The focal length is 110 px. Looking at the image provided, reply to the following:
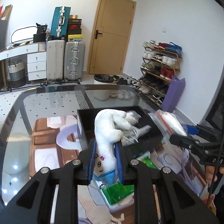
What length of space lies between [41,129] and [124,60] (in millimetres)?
2648

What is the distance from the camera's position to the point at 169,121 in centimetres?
15.1

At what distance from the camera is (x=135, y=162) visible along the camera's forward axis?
76 mm

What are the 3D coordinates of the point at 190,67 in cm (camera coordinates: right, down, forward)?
(113.8, -64.7, 112.5)

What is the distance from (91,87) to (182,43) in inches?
63.85

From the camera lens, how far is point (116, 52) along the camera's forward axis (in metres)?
2.231

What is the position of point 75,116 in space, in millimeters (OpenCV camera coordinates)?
(-113, 15, 313)

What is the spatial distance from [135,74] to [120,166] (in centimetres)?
239.0

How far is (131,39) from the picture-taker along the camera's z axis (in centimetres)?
208.0

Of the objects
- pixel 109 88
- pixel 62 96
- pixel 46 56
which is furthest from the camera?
pixel 46 56

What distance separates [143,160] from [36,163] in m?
0.232

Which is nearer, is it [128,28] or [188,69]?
[188,69]

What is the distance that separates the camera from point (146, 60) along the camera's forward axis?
1734mm

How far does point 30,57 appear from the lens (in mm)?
1144

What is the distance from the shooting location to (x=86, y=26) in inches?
62.48

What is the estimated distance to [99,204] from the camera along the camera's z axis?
12.9 cm

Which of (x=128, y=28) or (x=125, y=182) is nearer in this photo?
(x=125, y=182)

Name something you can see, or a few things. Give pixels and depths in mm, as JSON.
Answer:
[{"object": "wooden door", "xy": [110, 36], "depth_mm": 1923}, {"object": "shoe rack", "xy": [160, 67], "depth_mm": 1488}]
